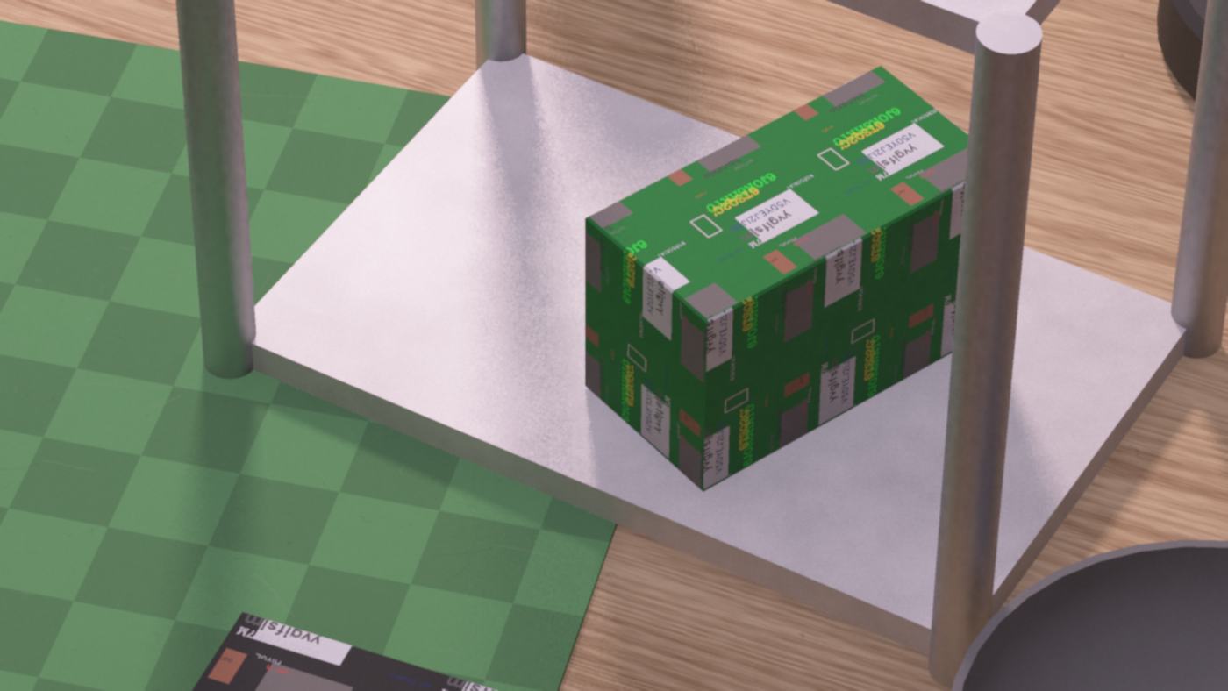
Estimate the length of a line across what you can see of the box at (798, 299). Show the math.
True span ≈ 9.5 cm
Edge pixels: (716, 150), (857, 405)
Apparent span = √((857 - 716)² + (405 - 150)²) = 291 px
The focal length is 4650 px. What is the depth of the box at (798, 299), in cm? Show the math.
Distance = focal length × true span / apparent span = 4650 × 9.5 / 291 = 151.8 cm
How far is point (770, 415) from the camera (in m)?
1.474
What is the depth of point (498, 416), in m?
1.500
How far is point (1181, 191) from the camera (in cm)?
160.2
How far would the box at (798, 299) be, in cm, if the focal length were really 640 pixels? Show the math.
Distance = focal length × true span / apparent span = 640 × 9.5 / 291 = 20.9 cm
